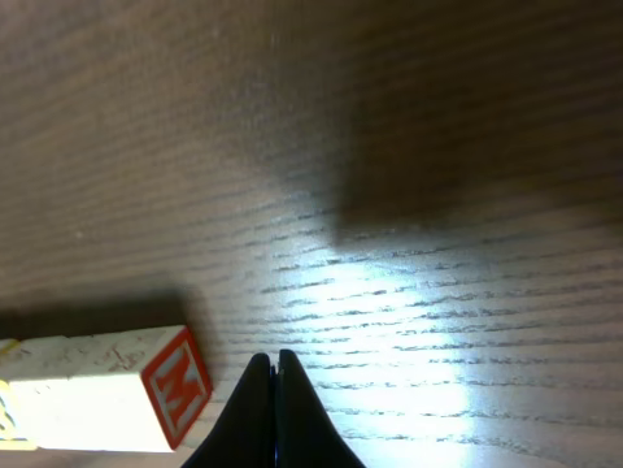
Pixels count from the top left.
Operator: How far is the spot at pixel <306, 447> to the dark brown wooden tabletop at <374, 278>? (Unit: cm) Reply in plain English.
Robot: The vector from the spot at pixel <306, 447> to the dark brown wooden tabletop at <374, 278> has a length of 7.0 cm.
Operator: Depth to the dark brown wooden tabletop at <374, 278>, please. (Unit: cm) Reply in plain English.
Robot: Relative to the camera, the dark brown wooden tabletop at <374, 278> sits at a depth of 12.5 cm.
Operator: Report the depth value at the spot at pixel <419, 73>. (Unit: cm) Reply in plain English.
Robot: The z-distance from the camera to the spot at pixel <419, 73> is 10.5 cm.
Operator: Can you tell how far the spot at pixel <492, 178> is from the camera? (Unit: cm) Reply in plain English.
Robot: The range from the camera to the spot at pixel <492, 178> is 10.9 cm.
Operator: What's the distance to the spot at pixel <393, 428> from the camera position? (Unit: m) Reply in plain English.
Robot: The camera sees the spot at pixel <393, 428> at a depth of 0.139 m.
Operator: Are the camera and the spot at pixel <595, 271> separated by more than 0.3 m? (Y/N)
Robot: N.
